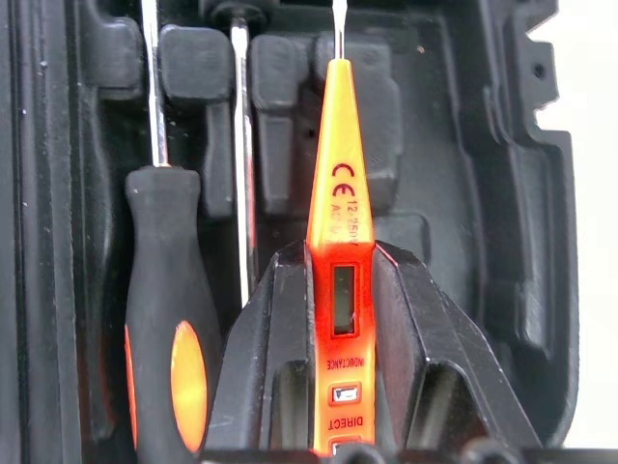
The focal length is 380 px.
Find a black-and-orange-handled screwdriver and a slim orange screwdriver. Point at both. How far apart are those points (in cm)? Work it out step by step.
Black-and-orange-handled screwdriver: at (169, 320), depth ≈ 9.1 cm
Slim orange screwdriver: at (338, 242), depth ≈ 9.0 cm
Difference across the image ≈ 4.4 cm
Depth difference = 9.1 - 9.0 = 0.1 cm
Distance = √(difference across the image² + depth difference²) = √(4.4² + 0.1²) = 4.4 cm
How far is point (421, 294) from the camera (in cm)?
7.4
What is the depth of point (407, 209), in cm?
12.3
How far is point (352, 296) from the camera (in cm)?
9.2
